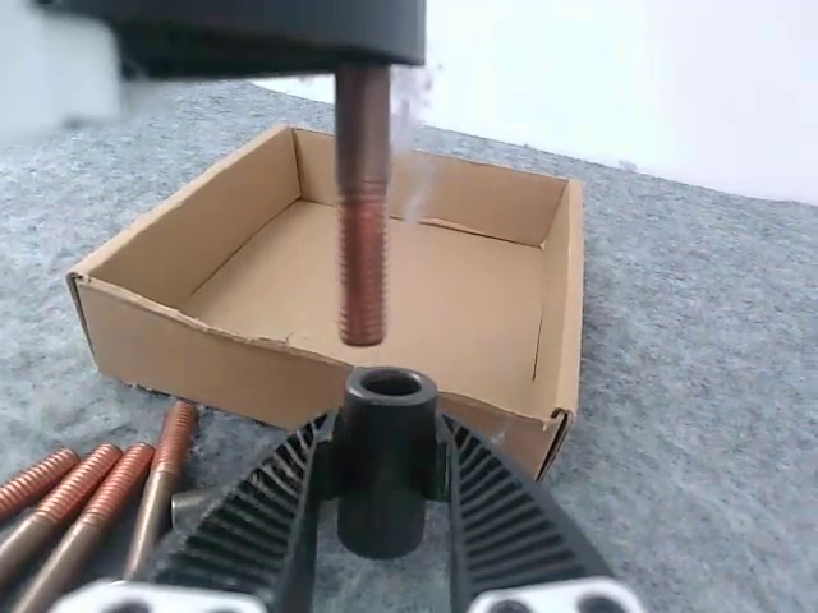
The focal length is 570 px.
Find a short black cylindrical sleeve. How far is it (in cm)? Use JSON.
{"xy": [384, 479], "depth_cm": 11.2}
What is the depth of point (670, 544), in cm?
17.5
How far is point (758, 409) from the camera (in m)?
0.223
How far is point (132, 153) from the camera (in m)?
0.344
